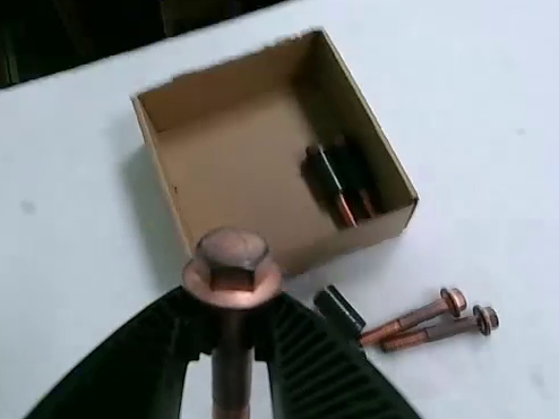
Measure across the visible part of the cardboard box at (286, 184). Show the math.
True size ≈ 16.1 cm
Edge pixels: (239, 58), (316, 263)
Apparent size = sqrt((316 - 239)^2 + (263 - 58)^2) = 219 px
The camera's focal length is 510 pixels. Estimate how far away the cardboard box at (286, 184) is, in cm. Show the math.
Depth = focal length * true size / apparent size = 510 * 16.1 / 219 = 37.5 cm
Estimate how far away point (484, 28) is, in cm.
42.4
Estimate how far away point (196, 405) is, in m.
0.33
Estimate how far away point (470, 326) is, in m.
0.32
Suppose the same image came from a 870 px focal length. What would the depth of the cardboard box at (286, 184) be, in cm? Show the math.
Depth = focal length * true size / apparent size = 870 * 16.1 / 219 = 64.0 cm
